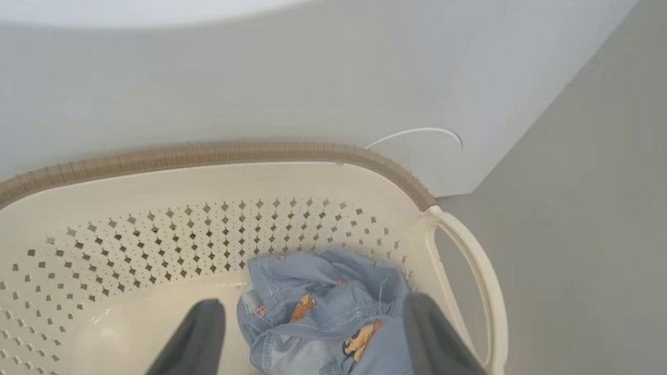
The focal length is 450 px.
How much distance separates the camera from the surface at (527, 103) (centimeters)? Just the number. 35.7
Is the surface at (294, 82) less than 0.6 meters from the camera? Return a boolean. True
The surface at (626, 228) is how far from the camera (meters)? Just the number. 0.483
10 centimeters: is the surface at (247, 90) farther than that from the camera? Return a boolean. True
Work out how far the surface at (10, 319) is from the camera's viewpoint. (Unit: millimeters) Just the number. 266
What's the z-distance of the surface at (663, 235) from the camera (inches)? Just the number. 19.2
